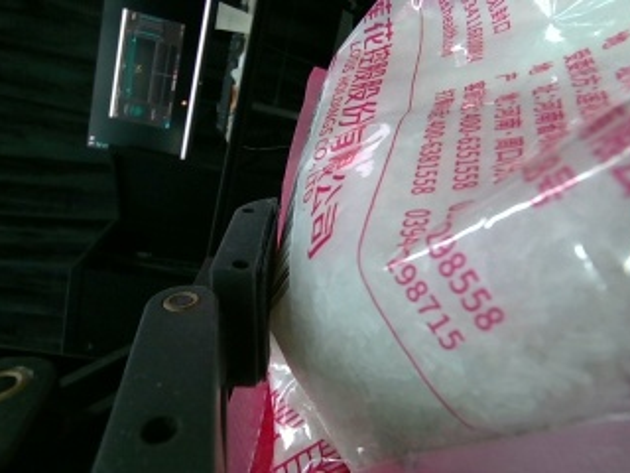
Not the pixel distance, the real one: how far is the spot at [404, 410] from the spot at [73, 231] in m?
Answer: Roughly 2.447 m
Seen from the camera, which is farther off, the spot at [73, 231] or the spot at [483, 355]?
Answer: The spot at [73, 231]
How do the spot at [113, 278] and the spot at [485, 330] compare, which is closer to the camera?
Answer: The spot at [485, 330]
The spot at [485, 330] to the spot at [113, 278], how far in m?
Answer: Roughly 1.763 m
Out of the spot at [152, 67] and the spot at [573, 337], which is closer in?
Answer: The spot at [573, 337]
